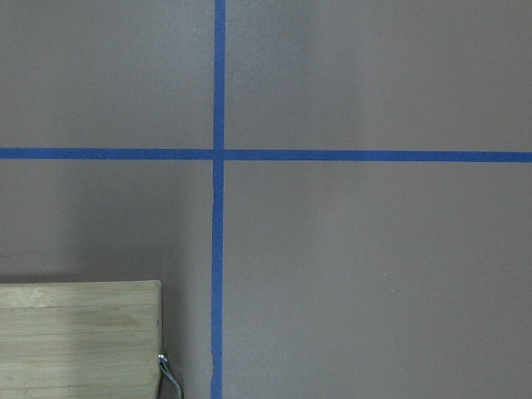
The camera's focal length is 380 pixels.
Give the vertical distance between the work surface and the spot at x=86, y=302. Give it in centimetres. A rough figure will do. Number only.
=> 2
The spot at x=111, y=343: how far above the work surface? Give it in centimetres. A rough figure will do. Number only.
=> 2
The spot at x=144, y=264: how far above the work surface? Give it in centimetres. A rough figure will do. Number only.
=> 0
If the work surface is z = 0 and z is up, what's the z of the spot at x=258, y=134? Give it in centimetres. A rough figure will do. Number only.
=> 0
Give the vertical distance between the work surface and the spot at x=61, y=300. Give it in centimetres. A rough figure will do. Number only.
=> 2
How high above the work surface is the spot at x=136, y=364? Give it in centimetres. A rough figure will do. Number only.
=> 2
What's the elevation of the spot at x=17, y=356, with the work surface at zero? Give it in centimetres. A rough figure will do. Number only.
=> 2
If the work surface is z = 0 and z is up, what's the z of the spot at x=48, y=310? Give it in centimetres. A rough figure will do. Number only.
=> 2
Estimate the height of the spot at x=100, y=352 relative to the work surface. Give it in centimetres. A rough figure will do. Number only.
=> 2
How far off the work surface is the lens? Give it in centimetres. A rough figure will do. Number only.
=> 36
